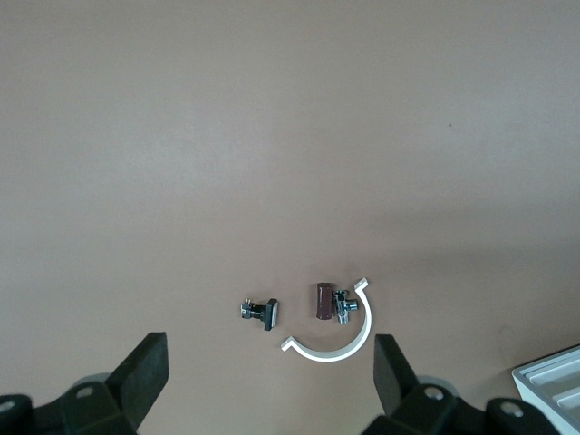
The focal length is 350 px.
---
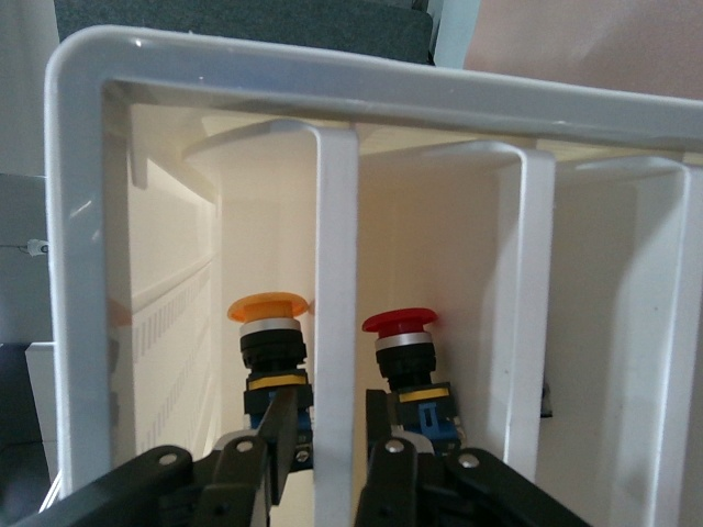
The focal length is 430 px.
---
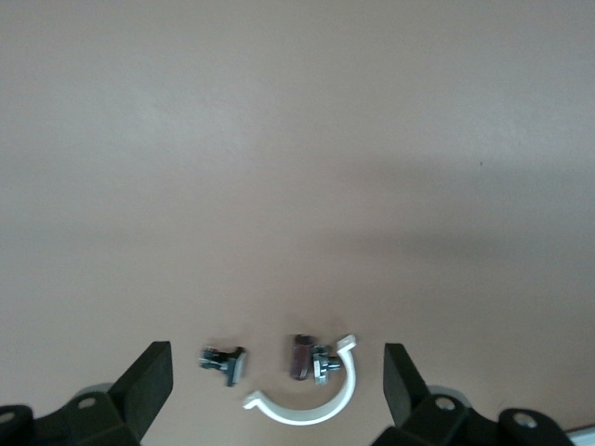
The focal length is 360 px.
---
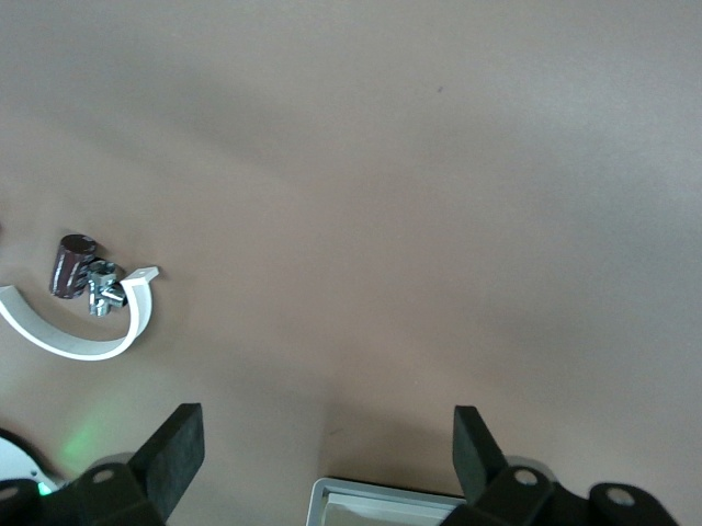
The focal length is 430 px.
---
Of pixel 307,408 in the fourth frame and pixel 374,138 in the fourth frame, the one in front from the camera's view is pixel 374,138 in the fourth frame.
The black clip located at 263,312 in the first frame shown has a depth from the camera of 63 centimeters.
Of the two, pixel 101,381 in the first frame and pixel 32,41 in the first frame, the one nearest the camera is pixel 101,381 in the first frame.
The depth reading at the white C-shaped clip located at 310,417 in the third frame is 56 centimeters.
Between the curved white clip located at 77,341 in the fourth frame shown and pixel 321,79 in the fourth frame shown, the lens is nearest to pixel 321,79 in the fourth frame shown.
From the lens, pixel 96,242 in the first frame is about 65 centimeters away.
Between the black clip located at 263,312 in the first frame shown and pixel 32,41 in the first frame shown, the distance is 62 centimeters.
